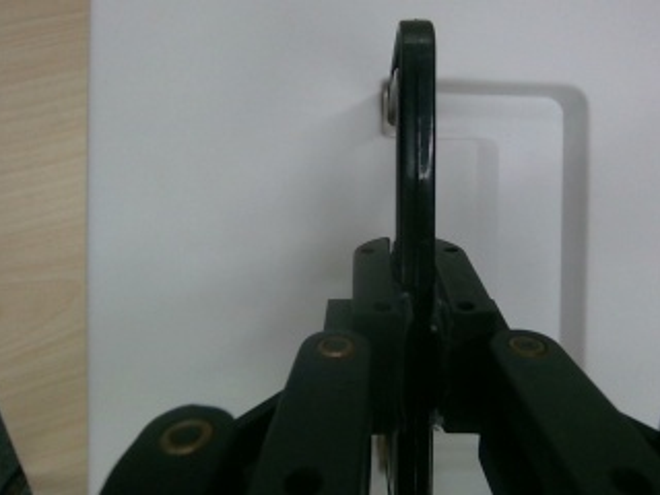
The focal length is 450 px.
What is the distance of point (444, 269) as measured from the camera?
0.093 metres

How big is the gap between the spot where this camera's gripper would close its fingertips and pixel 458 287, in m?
0.028

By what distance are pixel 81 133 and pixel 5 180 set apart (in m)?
0.054

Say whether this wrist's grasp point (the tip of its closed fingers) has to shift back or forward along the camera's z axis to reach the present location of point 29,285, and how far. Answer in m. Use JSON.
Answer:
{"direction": "forward", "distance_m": 0.182}

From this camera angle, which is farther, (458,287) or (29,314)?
(29,314)

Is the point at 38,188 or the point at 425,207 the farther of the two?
the point at 38,188

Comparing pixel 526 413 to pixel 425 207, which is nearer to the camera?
pixel 526 413

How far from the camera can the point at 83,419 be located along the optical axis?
0.305m

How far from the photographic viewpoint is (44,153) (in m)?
0.287

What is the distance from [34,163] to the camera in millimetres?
288

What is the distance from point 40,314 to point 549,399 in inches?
12.60

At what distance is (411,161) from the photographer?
0.285 ft

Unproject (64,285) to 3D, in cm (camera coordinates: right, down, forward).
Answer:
(-16.7, 2.4, 29.6)

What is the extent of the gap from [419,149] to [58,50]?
285mm

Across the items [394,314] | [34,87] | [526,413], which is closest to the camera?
[526,413]

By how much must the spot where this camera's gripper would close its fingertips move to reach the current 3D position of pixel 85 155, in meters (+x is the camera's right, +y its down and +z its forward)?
(-0.169, -0.065, 0.177)

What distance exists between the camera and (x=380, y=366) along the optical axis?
80mm

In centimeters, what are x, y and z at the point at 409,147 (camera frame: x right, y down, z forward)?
(1.6, -2.0, 8.7)

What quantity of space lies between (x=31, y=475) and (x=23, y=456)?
0.014 meters

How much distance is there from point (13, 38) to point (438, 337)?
1.051ft

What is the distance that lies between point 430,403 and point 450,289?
2.3 cm

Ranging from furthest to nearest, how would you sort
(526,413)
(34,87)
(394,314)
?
(34,87) → (394,314) → (526,413)

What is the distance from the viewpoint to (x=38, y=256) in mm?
293

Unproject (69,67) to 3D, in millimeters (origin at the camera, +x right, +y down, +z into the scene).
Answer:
(-158, -110, 284)

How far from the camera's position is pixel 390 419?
0.267ft

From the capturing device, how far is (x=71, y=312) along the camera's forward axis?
0.298 metres

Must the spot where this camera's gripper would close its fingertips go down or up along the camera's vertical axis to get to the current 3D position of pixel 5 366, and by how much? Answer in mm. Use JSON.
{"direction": "down", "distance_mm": 68}
